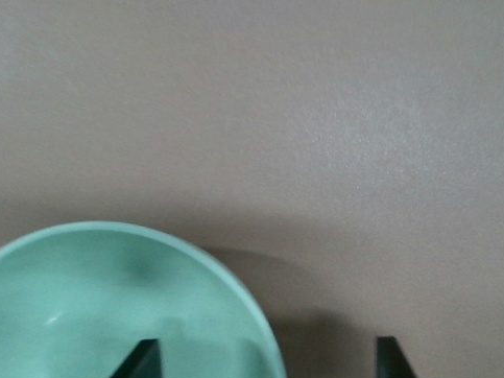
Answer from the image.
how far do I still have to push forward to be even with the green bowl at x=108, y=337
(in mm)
27 mm

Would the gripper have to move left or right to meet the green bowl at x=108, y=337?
left

